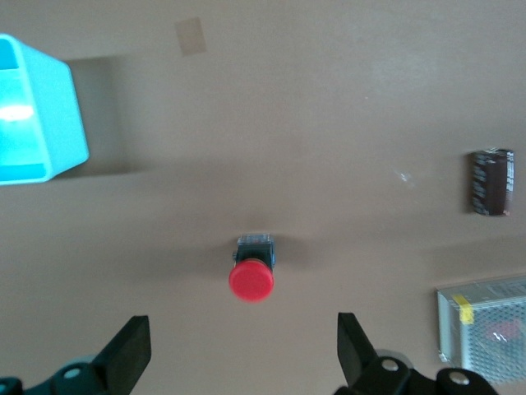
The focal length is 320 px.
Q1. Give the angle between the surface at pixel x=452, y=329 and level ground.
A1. approximately 78°

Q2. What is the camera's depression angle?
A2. approximately 76°

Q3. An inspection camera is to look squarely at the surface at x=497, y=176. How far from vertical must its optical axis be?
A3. approximately 9°

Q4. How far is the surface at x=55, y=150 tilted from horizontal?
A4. approximately 84°

